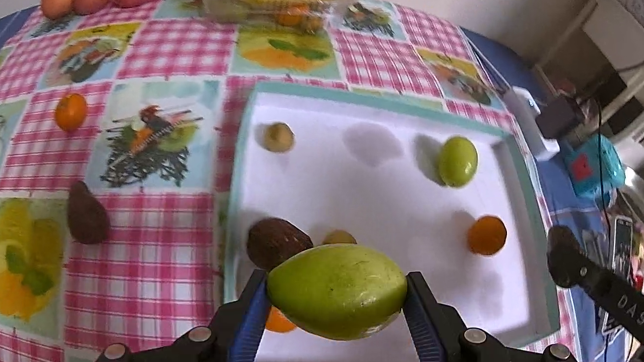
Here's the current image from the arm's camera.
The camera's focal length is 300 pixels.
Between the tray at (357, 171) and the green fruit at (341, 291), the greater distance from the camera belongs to the tray.
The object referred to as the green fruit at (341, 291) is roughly 4.8 centimeters long.
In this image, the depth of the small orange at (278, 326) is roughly 16.5 centimeters.
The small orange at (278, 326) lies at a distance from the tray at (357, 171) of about 14.3 centimeters.
